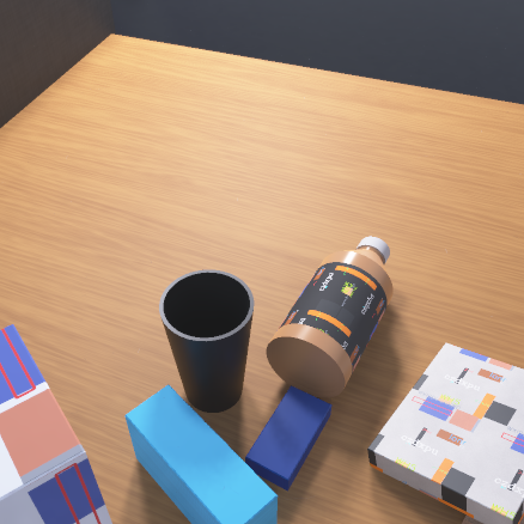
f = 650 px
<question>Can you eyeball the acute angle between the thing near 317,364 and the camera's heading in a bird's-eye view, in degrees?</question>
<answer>27</answer>
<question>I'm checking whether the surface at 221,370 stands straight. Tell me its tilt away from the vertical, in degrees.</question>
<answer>6</answer>
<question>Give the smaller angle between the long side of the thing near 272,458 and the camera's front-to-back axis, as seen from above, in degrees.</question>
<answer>29</answer>
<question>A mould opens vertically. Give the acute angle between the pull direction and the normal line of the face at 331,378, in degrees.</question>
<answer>90</answer>
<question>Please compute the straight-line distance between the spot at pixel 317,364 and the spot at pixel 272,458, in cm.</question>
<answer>8.1</answer>
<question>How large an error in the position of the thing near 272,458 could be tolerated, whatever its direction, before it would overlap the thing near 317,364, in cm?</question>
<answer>0.9</answer>
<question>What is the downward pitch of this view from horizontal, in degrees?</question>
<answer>45</answer>
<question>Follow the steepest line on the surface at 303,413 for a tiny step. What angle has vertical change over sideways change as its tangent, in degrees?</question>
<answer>0</answer>
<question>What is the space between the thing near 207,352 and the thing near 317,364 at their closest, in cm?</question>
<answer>1.8</answer>
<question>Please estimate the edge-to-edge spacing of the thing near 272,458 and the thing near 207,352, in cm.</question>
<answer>3.4</answer>
